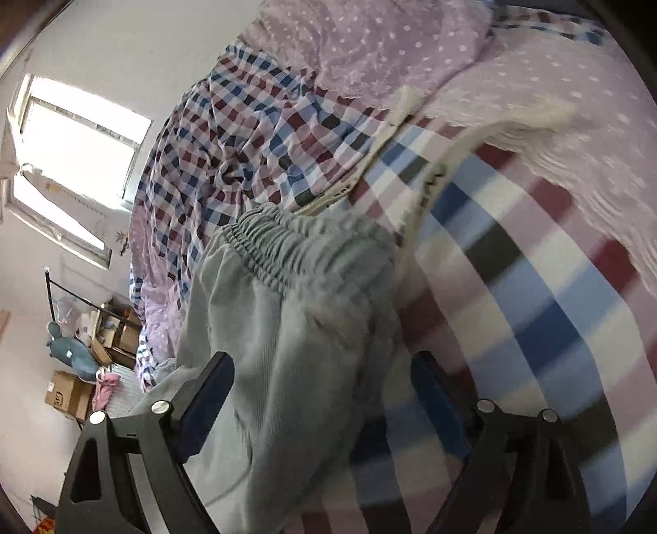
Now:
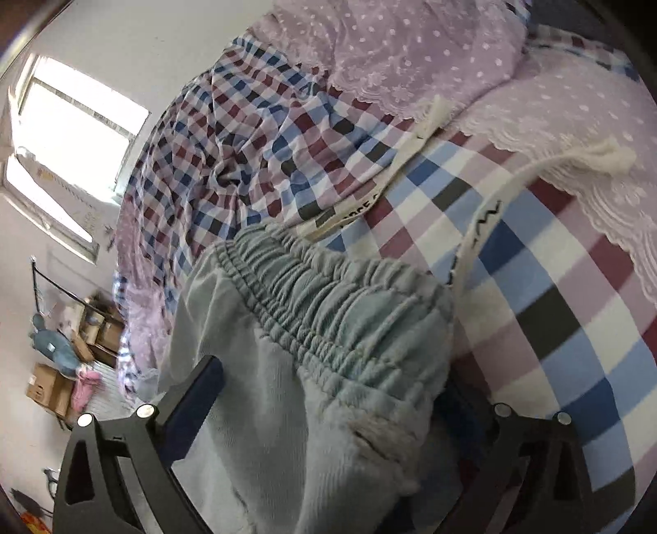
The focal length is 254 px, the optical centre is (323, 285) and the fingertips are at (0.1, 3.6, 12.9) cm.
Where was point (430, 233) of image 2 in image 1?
[396, 203]
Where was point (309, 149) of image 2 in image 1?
[301, 145]
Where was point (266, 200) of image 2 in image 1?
[267, 193]
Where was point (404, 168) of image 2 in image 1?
[379, 152]
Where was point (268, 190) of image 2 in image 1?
[268, 184]
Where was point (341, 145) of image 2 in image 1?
[329, 138]
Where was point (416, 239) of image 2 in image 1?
[386, 209]
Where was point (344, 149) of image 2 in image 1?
[332, 141]
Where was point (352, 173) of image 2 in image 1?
[339, 162]
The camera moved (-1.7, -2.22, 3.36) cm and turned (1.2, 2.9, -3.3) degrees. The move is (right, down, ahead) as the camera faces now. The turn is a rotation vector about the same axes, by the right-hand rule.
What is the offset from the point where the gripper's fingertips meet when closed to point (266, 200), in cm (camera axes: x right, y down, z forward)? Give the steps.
In image 1: (267, 193)
Lens distortion: small
Without the rotation = (267, 193) rotated by (-1.2, -2.9, 3.3) degrees = (259, 194)
Disparity in x = 259 - 266 = -7 px, too small to triangulate
Depth ≈ 32.6 cm
Right of the camera ≈ -7.8 cm
Down from the camera ≈ -11.5 cm
From the fingertips = (right, down, depth) - fingertips = (-7.8, -11.5, 32.6) - (0.1, 3.6, 12.9) = (-7.9, -15.1, 19.7) cm
Is that point where the fingertips would close? no
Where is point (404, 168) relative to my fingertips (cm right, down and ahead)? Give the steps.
In image 1: (379, 152)
Lens distortion: noticeable, but triangulation still works here
Without the rotation = (379, 152) rotated by (-1.2, -2.9, 3.3) degrees = (372, 163)
Disparity in x = 372 - 404 = -32 px
Pixels from centre = 372 - 323 = 49 px
Depth = (focal length * move right - pixels from centre * move ahead) / disparity = (254 * (-1.7) - 49 * 3.36) / (-32) = (-431.8 - 164.64) / (-32) = -596.44 / (-32) = 18.6 cm
Right of the camera ≈ 6.7 cm
Down from the camera ≈ -9.6 cm
From the fingertips = (right, down, depth) - fingertips = (6.7, -9.6, 18.6) - (0.1, 3.6, 12.9) = (6.6, -13.2, 5.7) cm
Is that point where the fingertips would close? no
